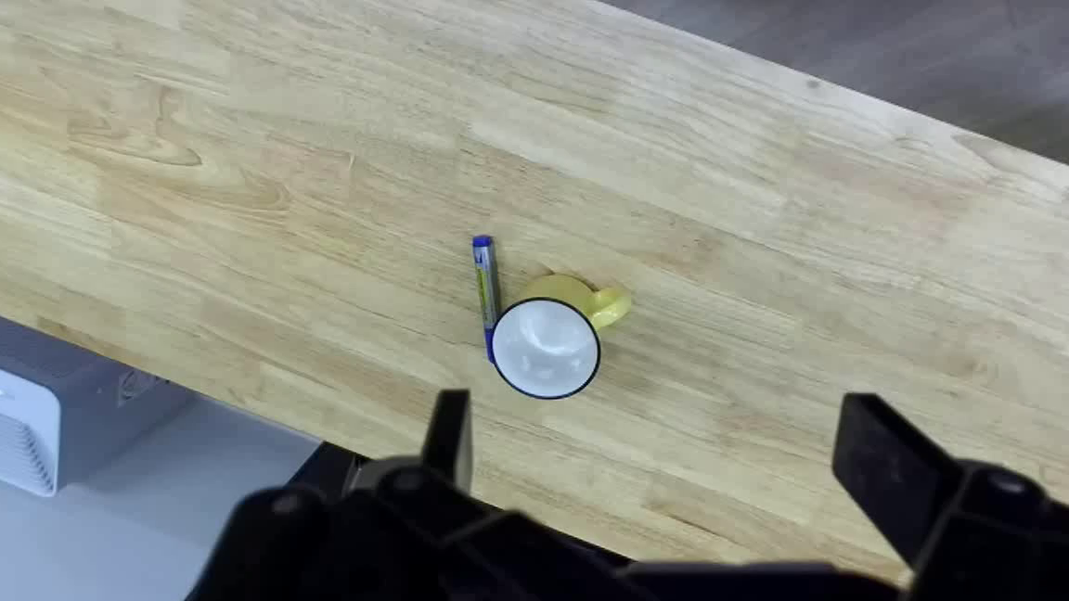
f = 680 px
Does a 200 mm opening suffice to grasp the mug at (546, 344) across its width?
Yep
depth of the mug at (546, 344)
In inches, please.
23.2 in
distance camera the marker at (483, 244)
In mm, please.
630 mm
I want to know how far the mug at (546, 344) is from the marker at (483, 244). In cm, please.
11.6 cm
